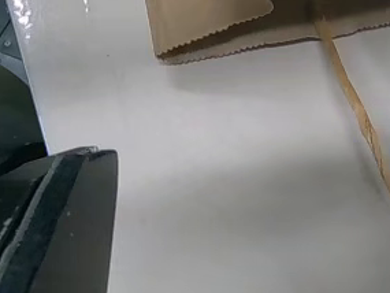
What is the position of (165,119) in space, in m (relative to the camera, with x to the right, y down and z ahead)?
(-0.009, -0.009, 0.192)

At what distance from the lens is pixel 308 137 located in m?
0.189

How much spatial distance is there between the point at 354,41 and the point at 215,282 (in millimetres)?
103

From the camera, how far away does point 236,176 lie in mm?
184

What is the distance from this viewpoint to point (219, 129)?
0.623 ft

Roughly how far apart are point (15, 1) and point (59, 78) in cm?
3.9

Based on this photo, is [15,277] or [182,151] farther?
[182,151]

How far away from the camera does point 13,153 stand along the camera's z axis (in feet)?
2.014

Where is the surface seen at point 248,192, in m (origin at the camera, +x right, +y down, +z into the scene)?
(0.019, 0.015, 0.182)

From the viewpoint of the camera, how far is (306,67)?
0.650 feet

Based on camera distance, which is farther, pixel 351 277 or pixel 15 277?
pixel 351 277

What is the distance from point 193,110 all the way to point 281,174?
38 millimetres

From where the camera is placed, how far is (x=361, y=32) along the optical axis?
0.667 feet

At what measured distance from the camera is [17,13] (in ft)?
0.684

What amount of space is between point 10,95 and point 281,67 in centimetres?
38.8

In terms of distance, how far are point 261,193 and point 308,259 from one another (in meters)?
0.026

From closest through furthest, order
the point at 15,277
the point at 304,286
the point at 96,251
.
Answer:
1. the point at 15,277
2. the point at 96,251
3. the point at 304,286

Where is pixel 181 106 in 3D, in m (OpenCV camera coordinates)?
(-0.004, -0.014, 0.194)

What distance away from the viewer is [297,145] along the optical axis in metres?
0.188

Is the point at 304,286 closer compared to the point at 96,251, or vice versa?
the point at 96,251

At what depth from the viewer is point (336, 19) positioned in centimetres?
20.2

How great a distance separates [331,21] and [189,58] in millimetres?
56

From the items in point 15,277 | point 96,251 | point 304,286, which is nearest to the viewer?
point 15,277
